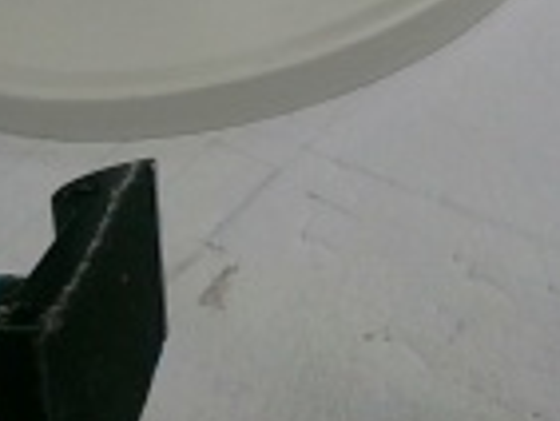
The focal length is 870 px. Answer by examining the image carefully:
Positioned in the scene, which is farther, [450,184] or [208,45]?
[208,45]

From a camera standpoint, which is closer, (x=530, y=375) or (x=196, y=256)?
(x=530, y=375)

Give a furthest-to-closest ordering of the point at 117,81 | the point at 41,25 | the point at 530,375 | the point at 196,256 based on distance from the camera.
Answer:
1. the point at 41,25
2. the point at 117,81
3. the point at 196,256
4. the point at 530,375

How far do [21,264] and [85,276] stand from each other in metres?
0.108

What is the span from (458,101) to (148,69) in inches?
2.80

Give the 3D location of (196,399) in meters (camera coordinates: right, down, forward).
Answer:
(-0.014, 0.032, 0.148)

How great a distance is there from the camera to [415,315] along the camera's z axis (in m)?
0.152

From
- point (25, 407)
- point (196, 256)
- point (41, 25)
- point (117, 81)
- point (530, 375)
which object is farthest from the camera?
point (41, 25)

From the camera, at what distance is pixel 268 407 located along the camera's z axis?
0.144 meters

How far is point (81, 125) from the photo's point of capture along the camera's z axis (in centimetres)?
20.2

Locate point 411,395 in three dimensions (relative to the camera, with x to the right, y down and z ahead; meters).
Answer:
(0.021, 0.030, 0.140)

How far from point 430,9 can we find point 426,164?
44mm

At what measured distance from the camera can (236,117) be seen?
198 mm

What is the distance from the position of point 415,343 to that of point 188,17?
107 mm

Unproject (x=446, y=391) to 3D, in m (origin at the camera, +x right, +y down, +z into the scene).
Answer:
(0.027, 0.029, 0.140)

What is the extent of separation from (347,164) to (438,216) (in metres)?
0.025

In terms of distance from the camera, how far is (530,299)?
0.489 ft

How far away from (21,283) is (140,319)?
19 mm

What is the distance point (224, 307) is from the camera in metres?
0.161

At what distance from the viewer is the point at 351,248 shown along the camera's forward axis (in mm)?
165

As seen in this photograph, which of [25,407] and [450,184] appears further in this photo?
[450,184]

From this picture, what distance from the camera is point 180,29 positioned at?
21.1 cm

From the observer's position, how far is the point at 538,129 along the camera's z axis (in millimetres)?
179
